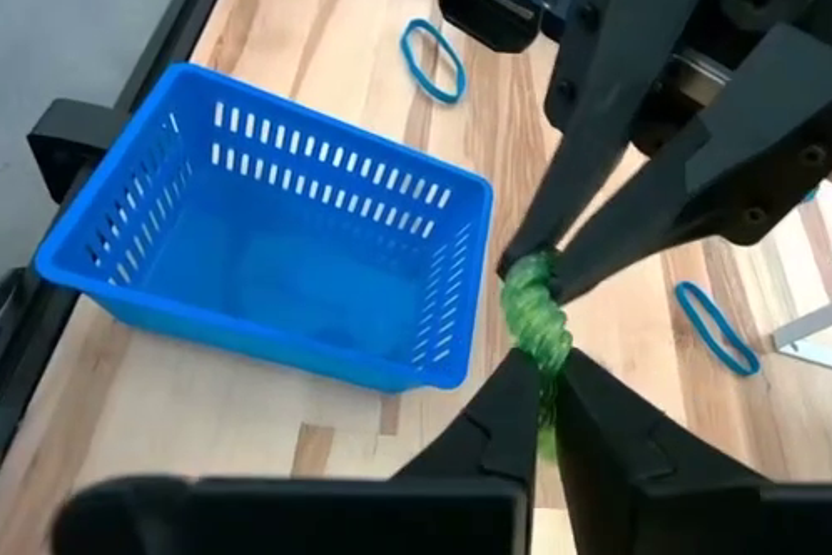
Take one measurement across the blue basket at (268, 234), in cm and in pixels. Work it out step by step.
True size ≈ 15.3 cm
Edge pixels: (97, 169), (475, 316)
Size in pixels = √((475 − 97)² + (316 − 169)²) = 406 px
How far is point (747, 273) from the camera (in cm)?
42.5
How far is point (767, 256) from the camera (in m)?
0.45
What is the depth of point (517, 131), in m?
0.39
